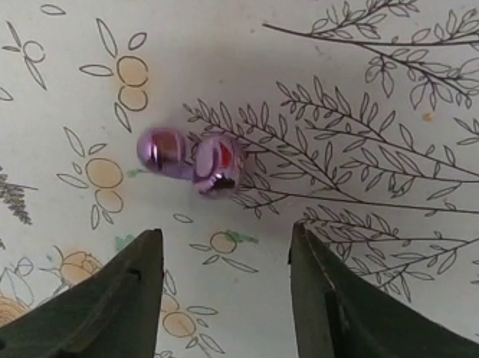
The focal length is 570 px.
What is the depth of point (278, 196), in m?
0.162
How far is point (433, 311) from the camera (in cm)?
16.4
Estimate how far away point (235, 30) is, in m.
0.143
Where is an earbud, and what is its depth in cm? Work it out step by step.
Position in the image: (217, 166)
Opposite edges: (138, 155), (242, 170)
Apparent span = √((242 − 138)² + (170 − 155)²) = 105 px
Actual span ≈ 3.1 cm
Distance = focal length × actual span / apparent span = 570 × 3.1 / 105 = 16.8 cm
